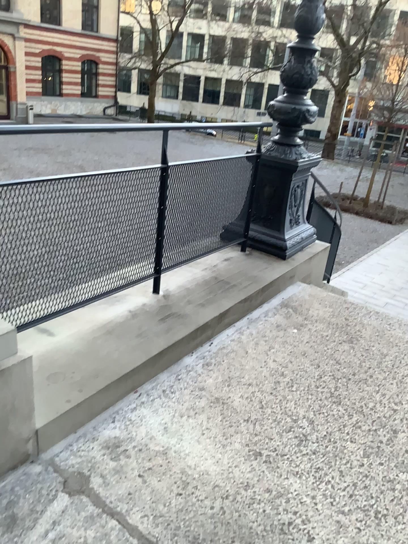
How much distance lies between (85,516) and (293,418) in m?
1.02

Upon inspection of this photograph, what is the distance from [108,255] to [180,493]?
1.23 metres

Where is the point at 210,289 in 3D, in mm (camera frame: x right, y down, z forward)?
(47, 152, 2980)

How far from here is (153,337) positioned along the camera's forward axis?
7.79 ft

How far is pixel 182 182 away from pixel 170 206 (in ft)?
0.55

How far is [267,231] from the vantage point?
3.60 meters

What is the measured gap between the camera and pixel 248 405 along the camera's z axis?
7.11 ft

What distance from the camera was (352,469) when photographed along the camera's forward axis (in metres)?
1.87

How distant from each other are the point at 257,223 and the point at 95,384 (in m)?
2.07

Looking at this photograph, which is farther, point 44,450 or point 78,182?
point 78,182

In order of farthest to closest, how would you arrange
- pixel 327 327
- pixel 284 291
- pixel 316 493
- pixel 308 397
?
pixel 284 291
pixel 327 327
pixel 308 397
pixel 316 493

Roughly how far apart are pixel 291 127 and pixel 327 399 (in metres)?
2.13

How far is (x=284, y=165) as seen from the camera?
141 inches

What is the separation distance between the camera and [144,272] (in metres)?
2.72

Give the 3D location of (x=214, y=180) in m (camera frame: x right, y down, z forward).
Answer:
(0.08, -0.58, 3.04)

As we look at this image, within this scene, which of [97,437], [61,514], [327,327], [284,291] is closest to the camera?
[61,514]

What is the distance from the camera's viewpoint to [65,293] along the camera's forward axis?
222cm

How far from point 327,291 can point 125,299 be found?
5.64 ft

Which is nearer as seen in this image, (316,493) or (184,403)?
(316,493)

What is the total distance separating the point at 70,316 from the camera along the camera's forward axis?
7.90 feet

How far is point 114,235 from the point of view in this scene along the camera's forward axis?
2395 mm

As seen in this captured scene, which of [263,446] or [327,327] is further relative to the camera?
[327,327]

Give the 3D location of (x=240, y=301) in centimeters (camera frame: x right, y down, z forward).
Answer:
(24, 23, 293)
